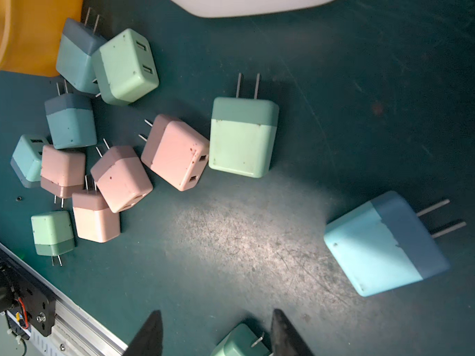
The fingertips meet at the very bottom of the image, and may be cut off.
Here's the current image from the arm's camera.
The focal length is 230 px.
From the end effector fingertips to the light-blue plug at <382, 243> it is 4 inches.
